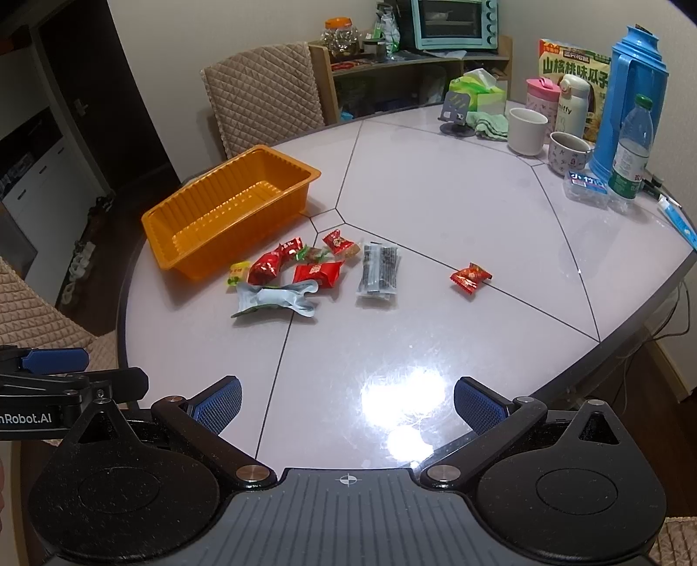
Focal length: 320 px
Input: what's the real distance the point at (325,322) to the point at (379,260)
Output: 10.1 centimetres
Input: Estimate depth: the point at (301,503).
Output: 4.9 centimetres
Input: Along the viewing direction, how far away is the point at (466,429)?
Output: 28.5 centimetres
Input: The point at (459,226) or the point at (325,322), which one's closer?
Output: the point at (325,322)
Input: Roughly how far is the point at (459,226) from the point at (111,342) in the actual scene?
Output: 103.8 centimetres
Input: The point at (194,158) and the point at (301,503): distance?
Output: 171.9 centimetres
